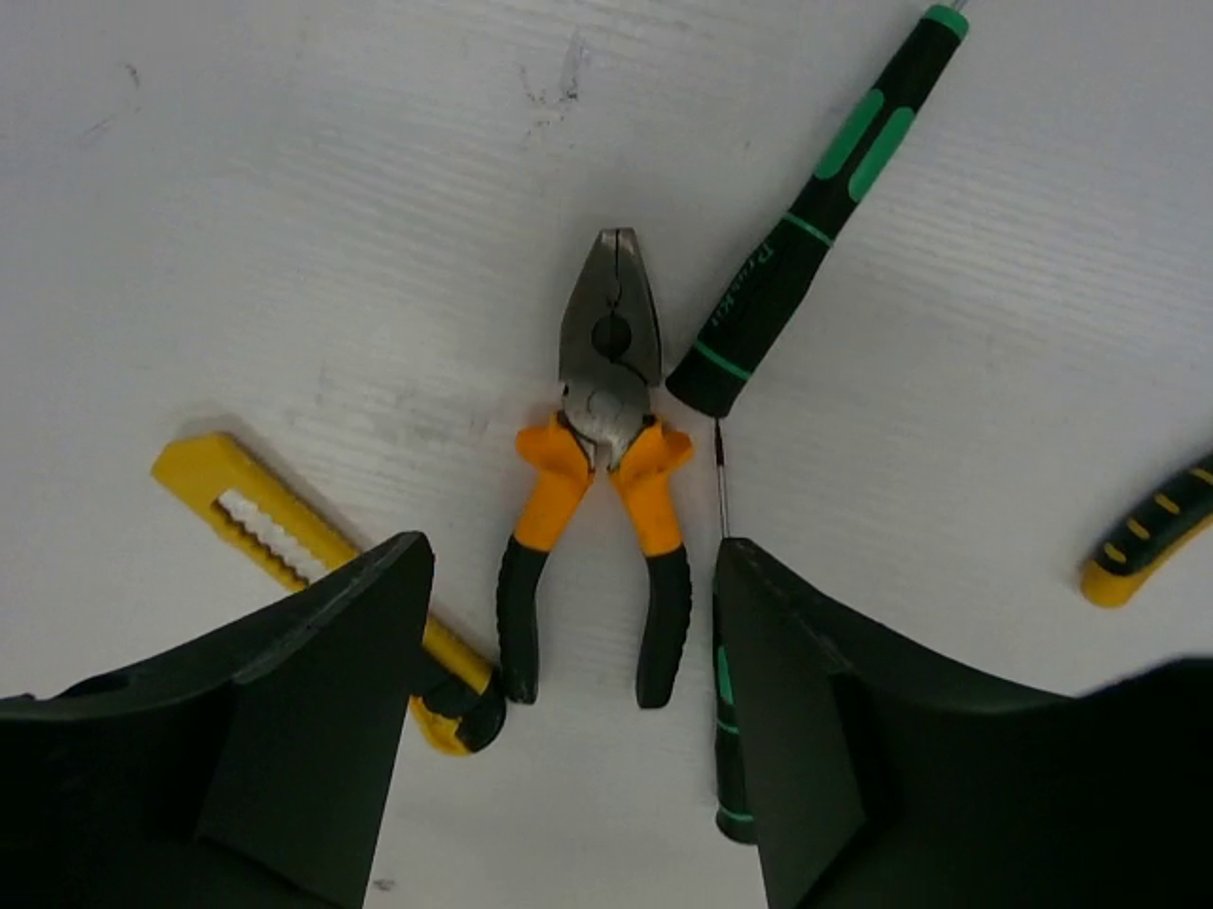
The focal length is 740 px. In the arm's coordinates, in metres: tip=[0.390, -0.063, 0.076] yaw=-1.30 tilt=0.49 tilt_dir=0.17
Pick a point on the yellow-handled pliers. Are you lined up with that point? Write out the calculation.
Yellow-handled pliers: pixel (609, 330)
Going straight down, the gripper lands at: (568, 472)
Offset right in the picture ≈ 0.010 m
Offset up in the picture ≈ 0.035 m
Picture right, in the arm's axes = (cos(yaw), sin(yaw)) = (cos(-1.30), sin(-1.30)) = (0.267, -0.964)
Picture up, in the arm's axes = (-sin(yaw), cos(yaw)) = (0.964, 0.267)
Move = offset right × picture right + offset up × picture up = 0.010 × (0.267, -0.964) + 0.035 × (0.964, 0.267) = (0.036, 0.000) m
Goal = tip + move = (0.390, -0.063) + (0.036, 0.000) = (0.426, -0.063) m
Distance to move = √(0.036² + 0.000²) = 0.036 m
Lined up (within 0.02 m)? 0.036 ≥ 0.02, so no
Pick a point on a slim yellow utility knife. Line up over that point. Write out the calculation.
Slim yellow utility knife: pixel (1177, 510)
Going straight down, the gripper lands at: (568, 472)
Offset right in the picture ≈ 0.161 m
Offset up in the picture ≈ -0.013 m
Picture right, in the arm's axes = (cos(yaw), sin(yaw)) = (cos(-1.30), sin(-1.30)) = (0.267, -0.964)
Picture up, in the arm's axes = (-sin(yaw), cos(yaw)) = (0.964, 0.267)
Move = offset right × picture right + offset up × picture up = 0.161 × (0.267, -0.964) + (-0.013) × (0.964, 0.267) = (0.030, -0.159) m
Goal = tip + move = (0.390, -0.063) + (0.030, -0.159) = (0.420, -0.222) m
Distance to move = √(0.030² + (-0.159)²) = 0.162 m
Lined up before moving (within 0.02 m)? 0.162 ≥ 0.02, so no
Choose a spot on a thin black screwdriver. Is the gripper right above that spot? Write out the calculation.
Thin black screwdriver: pixel (734, 819)
Going straight down, the gripper lands at: (568, 472)
Offset right in the picture ≈ 0.052 m
Offset up in the picture ≈ -0.124 m
Picture right, in the arm's axes = (cos(yaw), sin(yaw)) = (cos(-1.30), sin(-1.30)) = (0.267, -0.964)
Picture up, in the arm's axes = (-sin(yaw), cos(yaw)) = (0.964, 0.267)
Move = offset right × picture right + offset up × picture up = 0.052 × (0.267, -0.964) + (-0.124) × (0.964, 0.267) = (-0.106, -0.083) m
Goal = tip + move = (0.390, -0.063) + (-0.106, -0.083) = (0.284, -0.146) m
Distance to move = √((-0.106)² + (-0.083)²) = 0.135 m
Lined up (within 0.02 m)? 0.135 ≥ 0.02, so no
